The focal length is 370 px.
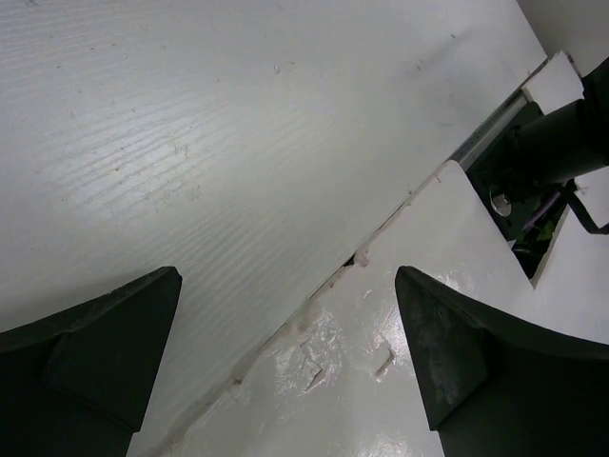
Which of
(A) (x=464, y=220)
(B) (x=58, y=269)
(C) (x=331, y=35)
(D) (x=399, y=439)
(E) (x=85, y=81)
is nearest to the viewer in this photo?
(B) (x=58, y=269)

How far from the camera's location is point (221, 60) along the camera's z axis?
0.649 ft

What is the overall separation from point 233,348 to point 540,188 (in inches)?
12.60

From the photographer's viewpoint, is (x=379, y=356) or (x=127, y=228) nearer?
(x=127, y=228)

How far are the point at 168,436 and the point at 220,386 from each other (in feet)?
0.085

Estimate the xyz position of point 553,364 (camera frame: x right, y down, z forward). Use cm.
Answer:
(4.0, 2.0, 5.7)

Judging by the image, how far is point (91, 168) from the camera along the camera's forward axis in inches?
5.87

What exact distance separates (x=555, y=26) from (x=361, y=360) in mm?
595

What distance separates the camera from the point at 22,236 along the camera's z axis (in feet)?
0.429

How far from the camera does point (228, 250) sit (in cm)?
17.2

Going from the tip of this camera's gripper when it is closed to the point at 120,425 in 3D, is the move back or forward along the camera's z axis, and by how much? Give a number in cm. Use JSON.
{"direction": "back", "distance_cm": 4.6}

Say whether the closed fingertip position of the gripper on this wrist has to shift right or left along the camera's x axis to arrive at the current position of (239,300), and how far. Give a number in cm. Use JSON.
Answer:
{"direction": "left", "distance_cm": 2.2}

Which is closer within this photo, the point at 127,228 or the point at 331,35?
the point at 127,228

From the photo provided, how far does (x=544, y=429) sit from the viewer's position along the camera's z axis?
0.206 ft

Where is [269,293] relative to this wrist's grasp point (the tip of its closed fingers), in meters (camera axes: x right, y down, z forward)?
(-0.008, 0.012, 0.028)

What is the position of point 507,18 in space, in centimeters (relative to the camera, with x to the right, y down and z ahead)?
(25.8, -26.4, 45.0)

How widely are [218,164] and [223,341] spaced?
3.27 inches

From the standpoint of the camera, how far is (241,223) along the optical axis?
0.179 metres

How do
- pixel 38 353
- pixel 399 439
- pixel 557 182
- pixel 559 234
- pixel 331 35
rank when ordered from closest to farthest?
pixel 38 353, pixel 399 439, pixel 331 35, pixel 557 182, pixel 559 234

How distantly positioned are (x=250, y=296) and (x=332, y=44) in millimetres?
184

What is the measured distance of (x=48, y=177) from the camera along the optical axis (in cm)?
14.0

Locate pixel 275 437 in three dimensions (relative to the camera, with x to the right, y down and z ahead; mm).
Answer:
(-10, 88, 160)

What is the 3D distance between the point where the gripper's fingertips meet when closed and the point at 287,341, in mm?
43

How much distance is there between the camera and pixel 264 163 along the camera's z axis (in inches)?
7.71

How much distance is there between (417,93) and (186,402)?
271mm

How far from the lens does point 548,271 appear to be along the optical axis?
0.334 meters

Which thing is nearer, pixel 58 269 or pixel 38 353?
pixel 38 353
